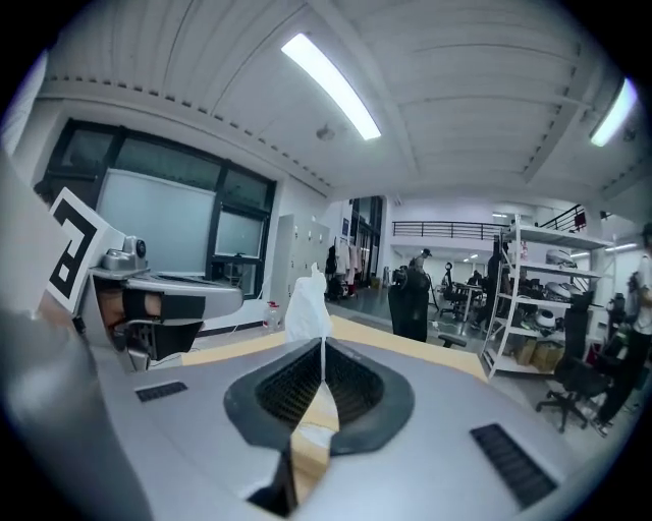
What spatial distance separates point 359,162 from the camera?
222.2 cm

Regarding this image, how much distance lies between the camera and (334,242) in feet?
11.52

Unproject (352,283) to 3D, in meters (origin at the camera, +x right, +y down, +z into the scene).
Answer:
(0.687, 0.522, 3.818)

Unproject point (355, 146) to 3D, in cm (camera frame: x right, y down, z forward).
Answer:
(41.4, -164.7, 185.6)

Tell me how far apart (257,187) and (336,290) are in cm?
268.5

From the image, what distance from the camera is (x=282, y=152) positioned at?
2126mm

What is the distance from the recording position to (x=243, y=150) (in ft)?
5.69

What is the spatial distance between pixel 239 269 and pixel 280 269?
0.77 meters

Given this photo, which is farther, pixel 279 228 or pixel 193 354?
pixel 279 228

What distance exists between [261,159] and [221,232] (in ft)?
4.12

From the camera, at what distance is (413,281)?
1085 mm

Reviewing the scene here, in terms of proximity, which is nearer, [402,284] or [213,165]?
[402,284]

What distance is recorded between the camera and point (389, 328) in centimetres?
246.6

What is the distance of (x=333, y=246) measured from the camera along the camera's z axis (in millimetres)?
3366

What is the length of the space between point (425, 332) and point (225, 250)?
106.08 inches

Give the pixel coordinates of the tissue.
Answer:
(306, 303)

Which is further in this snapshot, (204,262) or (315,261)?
(315,261)

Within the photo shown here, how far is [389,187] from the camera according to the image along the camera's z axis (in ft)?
8.16
